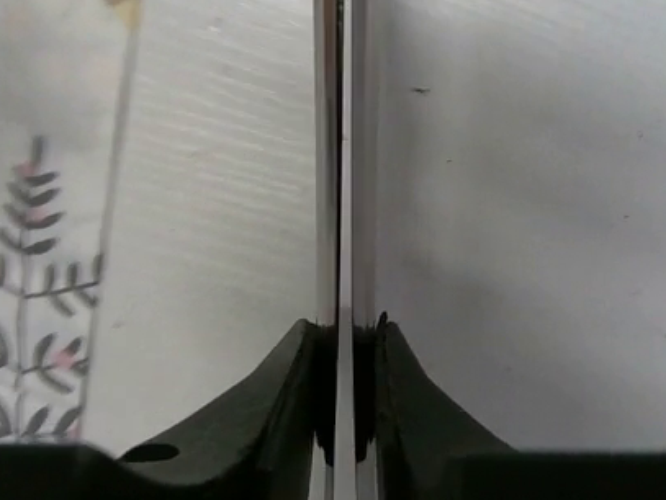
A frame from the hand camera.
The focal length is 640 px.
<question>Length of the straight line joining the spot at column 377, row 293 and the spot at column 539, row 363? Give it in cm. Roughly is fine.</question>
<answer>My estimate is 5 centimeters.</answer>
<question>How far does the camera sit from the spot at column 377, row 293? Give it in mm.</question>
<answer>The spot at column 377, row 293 sits about 159 millimeters away.</answer>
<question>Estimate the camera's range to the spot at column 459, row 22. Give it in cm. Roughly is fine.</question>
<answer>14 centimeters or so.</answer>
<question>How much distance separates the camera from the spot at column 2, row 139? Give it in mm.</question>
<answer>160 millimeters from the camera.</answer>
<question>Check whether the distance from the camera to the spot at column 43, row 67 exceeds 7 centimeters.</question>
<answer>Yes</answer>
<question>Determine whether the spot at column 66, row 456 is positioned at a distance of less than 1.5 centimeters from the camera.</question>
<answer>No</answer>
